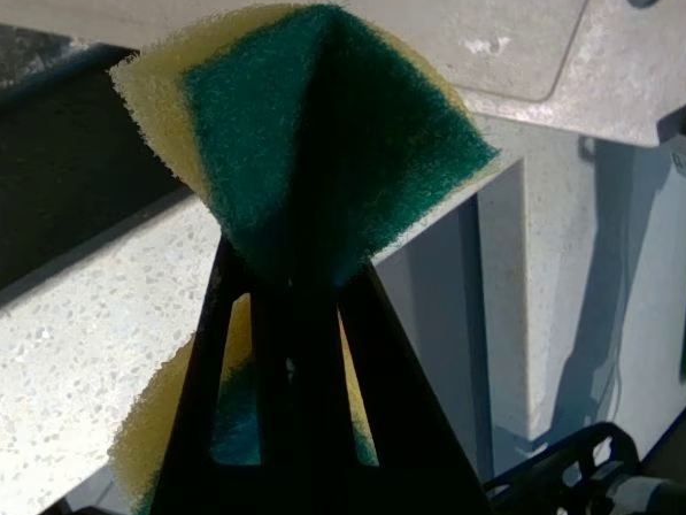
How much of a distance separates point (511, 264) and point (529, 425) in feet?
0.559

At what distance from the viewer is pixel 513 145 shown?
0.540 meters

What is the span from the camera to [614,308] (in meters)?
0.734

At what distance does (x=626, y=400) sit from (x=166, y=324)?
60.8cm

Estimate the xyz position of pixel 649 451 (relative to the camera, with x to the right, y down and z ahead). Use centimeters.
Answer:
(32.9, 21.3, 88.4)

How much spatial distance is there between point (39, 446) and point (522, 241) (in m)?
0.398

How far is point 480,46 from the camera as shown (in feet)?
0.939

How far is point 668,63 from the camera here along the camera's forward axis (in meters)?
0.308

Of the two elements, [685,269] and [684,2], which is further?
[685,269]

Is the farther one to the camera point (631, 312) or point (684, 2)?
point (631, 312)

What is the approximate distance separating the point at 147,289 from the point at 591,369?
0.522 m

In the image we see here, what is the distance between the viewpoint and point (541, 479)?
633mm

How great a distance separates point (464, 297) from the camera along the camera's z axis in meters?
0.637

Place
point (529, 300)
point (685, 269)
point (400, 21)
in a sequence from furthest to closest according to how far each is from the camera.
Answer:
1. point (685, 269)
2. point (529, 300)
3. point (400, 21)

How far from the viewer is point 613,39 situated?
298mm

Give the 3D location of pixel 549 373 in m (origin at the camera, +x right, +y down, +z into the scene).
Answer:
(0.172, 0.099, 0.679)

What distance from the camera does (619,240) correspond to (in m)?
0.707

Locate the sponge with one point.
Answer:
(311,120)
